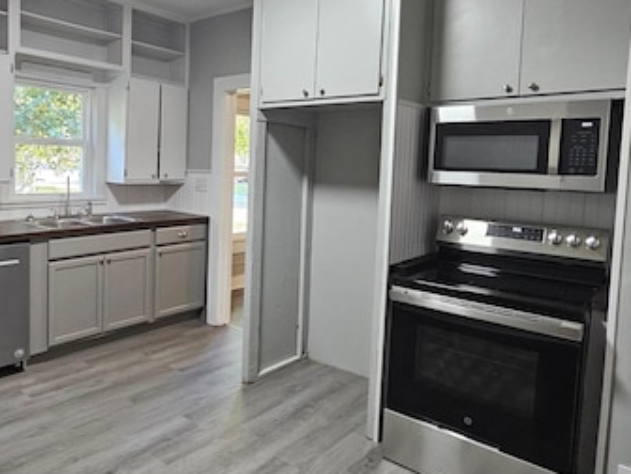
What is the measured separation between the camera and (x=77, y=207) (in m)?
3.95

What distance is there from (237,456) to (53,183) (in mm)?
2631

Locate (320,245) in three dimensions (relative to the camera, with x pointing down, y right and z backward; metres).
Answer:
(0.05, 0.00, -3.65)

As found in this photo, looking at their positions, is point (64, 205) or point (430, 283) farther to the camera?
point (64, 205)

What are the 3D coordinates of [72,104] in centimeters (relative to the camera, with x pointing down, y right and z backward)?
(-111, -204, -388)

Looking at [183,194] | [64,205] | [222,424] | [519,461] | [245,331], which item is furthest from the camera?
[183,194]

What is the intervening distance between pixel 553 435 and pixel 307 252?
1.85 meters

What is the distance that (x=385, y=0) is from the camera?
8.39ft

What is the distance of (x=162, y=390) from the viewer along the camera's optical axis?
3.06m

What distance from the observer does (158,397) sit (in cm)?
296

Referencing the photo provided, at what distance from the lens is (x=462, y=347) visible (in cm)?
242

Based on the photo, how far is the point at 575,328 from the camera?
2147mm

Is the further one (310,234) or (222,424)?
(310,234)

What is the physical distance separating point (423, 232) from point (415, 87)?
2.58 feet

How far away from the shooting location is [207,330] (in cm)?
422

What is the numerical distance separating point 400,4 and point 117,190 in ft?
9.35

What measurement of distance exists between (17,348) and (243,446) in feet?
5.32

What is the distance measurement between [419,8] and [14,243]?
2.73 metres

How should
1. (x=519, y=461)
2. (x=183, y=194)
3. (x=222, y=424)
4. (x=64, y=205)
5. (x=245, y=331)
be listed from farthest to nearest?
1. (x=183, y=194)
2. (x=64, y=205)
3. (x=245, y=331)
4. (x=222, y=424)
5. (x=519, y=461)

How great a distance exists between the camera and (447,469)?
2.50 m

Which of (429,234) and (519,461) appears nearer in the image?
(519,461)

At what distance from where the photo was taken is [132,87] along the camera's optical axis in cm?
389

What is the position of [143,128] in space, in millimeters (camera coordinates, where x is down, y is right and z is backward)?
(-913, -1458, -4028)
